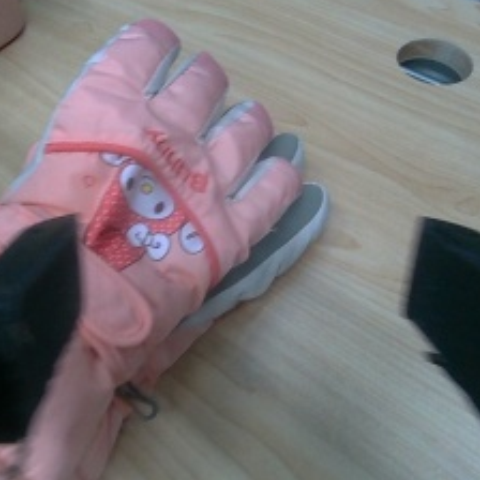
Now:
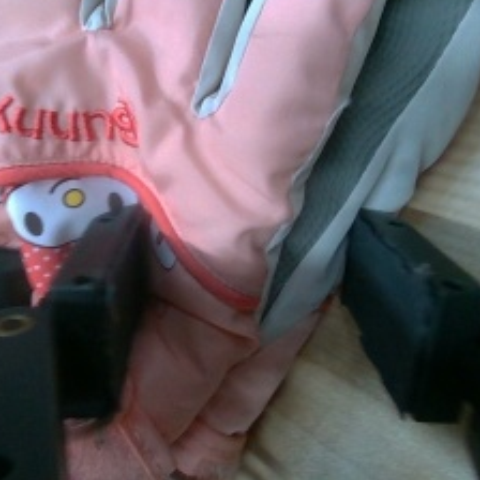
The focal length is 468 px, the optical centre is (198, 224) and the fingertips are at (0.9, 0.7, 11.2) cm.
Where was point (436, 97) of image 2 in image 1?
[288, 251]
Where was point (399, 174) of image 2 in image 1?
[266, 277]
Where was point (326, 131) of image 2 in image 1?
[263, 236]
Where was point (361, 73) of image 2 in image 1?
[276, 224]
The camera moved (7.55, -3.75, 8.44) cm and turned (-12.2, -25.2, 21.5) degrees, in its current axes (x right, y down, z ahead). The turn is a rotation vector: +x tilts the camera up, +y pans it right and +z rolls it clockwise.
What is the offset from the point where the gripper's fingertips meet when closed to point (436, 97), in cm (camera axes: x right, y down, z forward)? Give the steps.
Same point in image 1: (288, 251)
Lens distortion: small
With the camera's turn undone = (288, 251) rotated by (12.2, 25.2, -21.5) degrees = (523, 58)
Parallax in x = 523 - 436 = 87 px
Pixels from centre = 523 - 198 = 325 px
Depth = (focal length * move right - pixels from centre * move ahead) / parallax = (468 * 7.55 - 325 * 8.44) / 87 = (3533.4 - 2743) / 87 = 790.4 / 87 = 9.1 cm
Right of the camera = (x - centre x) * depth / focal length = (436 - 198) * 9.1 / 468 = 4.6 cm
Down from the camera = (y - centre y) * depth / focal length = (97 - 224) * 9.1 / 468 = -2.5 cm
From the fingertips = (right, down, depth) - fingertips = (4.6, -2.5, 9.1) - (0.9, 0.7, 11.2) = (3.7, -3.2, -2.1) cm
Between the fingers? no
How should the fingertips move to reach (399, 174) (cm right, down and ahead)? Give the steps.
Same point in image 1: (266, 277)
Lens distortion: small
With the camera's turn undone = (266, 277) rotated by (12.2, 25.2, -21.5) degrees = (502, 100)
Parallax in x = 502 - 399 = 103 px
Pixels from centre = 502 - 198 = 304 px
Depth = (focal length * move right - pixels from centre * move ahead) / parallax = (468 * 7.55 - 304 * 8.44) / 103 = (3533.4 - 2565.76) / 103 = 967.64 / 103 = 9.4 cm
Right of the camera = (x - centre x) * depth / focal length = (399 - 198) * 9.4 / 468 = 4.0 cm
Down from the camera = (y - centre y) * depth / focal length = (174 - 224) * 9.4 / 468 = -1.0 cm
From the fingertips = (right, down, depth) - fingertips = (4.0, -1.0, 9.4) - (0.9, 0.7, 11.2) = (3.1, -1.7, -1.8) cm
Between the fingers? no
